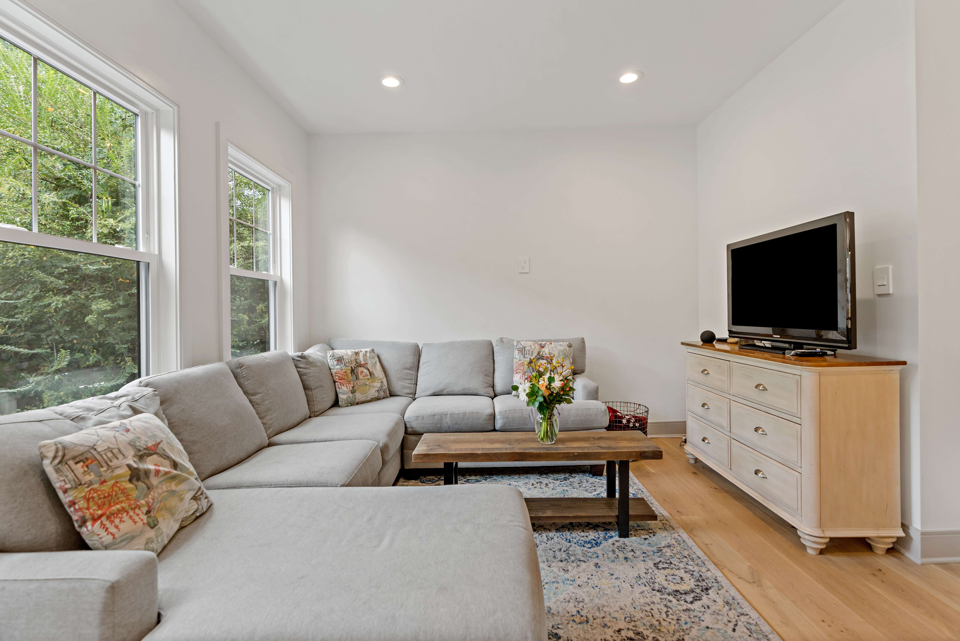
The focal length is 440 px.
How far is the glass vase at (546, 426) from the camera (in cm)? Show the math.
Edges: (553, 410), (553, 443)
Physical span across the view ≈ 15.8 cm
Apparent span = 443 - 410 = 33 px
Depth = focal length · physical span / apparent span = 440 · 15.8 / 33 = 210.7 cm
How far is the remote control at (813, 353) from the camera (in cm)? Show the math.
Edges: (785, 352), (835, 352)
Physical span across the view ≈ 23.2 cm
Apparent span = 835 - 785 = 50 px
Depth = focal length · physical span / apparent span = 440 · 23.2 / 50 = 204.2 cm
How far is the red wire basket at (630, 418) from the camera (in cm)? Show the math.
Edges: (608, 419), (648, 419)
Physical span across the view ≈ 29.1 cm
Apparent span = 648 - 608 = 40 px
Depth = focal length · physical span / apparent span = 440 · 29.1 / 40 = 320.1 cm
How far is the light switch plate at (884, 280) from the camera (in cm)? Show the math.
Edges: (882, 265), (883, 295)
Physical span across the view ≈ 13.5 cm
Apparent span = √((883 - 882)² + (295 - 265)²) = 30 px
Depth = focal length · physical span / apparent span = 440 · 13.5 / 30 = 198.0 cm
